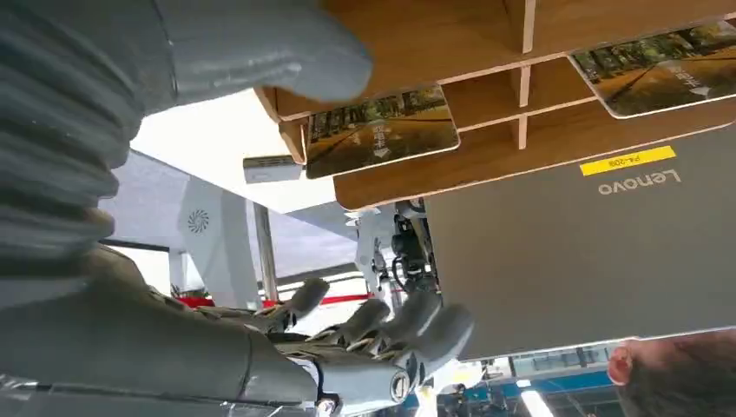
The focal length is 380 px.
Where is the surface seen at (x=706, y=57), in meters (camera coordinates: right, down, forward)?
(0.122, -0.055, 0.134)

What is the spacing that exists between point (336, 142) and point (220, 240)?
1375mm

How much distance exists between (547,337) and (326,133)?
0.234 meters

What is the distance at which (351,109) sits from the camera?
155mm

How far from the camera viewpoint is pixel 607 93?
12.9 centimetres

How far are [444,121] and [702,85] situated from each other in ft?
0.284

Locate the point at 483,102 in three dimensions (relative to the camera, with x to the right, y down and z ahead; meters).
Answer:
(0.053, -0.050, 0.171)

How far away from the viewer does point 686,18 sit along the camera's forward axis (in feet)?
0.454

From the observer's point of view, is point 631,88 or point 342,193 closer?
point 631,88

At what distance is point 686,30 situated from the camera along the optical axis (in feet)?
0.474

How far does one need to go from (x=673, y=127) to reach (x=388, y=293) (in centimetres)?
202.8

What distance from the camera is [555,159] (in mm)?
182

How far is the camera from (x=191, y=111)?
13.66 inches

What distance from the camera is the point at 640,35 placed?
0.140m

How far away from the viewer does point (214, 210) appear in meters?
1.431

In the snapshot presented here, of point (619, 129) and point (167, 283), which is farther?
point (167, 283)

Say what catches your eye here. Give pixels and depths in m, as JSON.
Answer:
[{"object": "box", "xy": [486, 36], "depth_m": 0.150}]

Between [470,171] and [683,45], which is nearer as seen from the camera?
[683,45]
